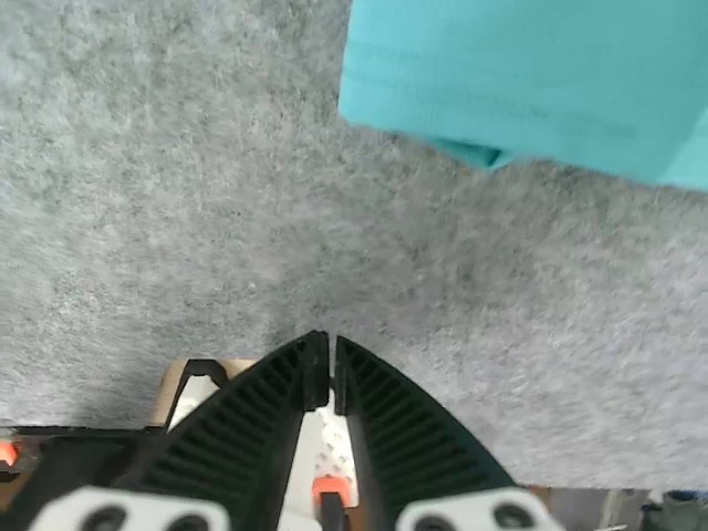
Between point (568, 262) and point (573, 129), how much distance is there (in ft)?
0.26

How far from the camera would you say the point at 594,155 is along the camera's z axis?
0.13 m

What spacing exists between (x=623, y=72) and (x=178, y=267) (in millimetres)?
173

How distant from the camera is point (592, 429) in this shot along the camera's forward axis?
9.60 inches

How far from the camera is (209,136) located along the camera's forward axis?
0.580 feet

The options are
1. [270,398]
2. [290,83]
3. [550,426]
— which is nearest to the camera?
[270,398]

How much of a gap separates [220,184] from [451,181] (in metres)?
0.09

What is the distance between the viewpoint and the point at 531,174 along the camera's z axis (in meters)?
0.17

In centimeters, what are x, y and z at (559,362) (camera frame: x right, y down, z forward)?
(8.6, 4.3, 22.1)

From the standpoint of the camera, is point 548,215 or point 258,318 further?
point 258,318

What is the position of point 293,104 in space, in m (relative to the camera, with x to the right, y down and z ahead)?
(-0.024, -0.054, 0.168)

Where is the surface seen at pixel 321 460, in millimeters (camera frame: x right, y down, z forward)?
(-22, 96, 247)

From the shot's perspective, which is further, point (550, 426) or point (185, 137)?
point (550, 426)

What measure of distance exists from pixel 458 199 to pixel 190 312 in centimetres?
12.8

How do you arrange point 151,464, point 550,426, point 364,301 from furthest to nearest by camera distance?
point 550,426
point 364,301
point 151,464

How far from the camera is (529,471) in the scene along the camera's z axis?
266 millimetres

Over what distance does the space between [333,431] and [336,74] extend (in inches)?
6.30

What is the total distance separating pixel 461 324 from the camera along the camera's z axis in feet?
0.70

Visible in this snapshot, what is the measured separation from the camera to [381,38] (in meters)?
0.11

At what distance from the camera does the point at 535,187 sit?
0.18 m

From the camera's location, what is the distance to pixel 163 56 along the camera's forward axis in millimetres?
163

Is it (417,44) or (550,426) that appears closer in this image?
(417,44)

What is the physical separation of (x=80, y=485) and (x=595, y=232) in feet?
0.91
